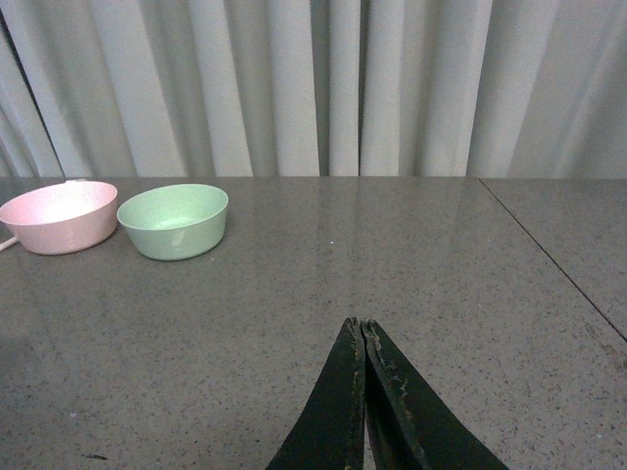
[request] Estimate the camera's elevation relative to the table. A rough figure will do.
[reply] It's 227 mm up.
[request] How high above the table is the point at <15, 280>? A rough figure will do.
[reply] It's 0 mm up.
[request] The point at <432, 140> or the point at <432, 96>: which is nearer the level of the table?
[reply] It's the point at <432, 140>.
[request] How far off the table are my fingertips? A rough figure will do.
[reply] I'd estimate 157 mm.
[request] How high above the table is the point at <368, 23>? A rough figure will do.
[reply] It's 218 mm up.
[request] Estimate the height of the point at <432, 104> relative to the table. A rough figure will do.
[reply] It's 110 mm up.
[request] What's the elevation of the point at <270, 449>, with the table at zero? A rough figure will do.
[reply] Its height is 0 mm.
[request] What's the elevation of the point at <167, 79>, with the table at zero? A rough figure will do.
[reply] Its height is 147 mm.
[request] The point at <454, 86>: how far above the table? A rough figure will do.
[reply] Its height is 138 mm.
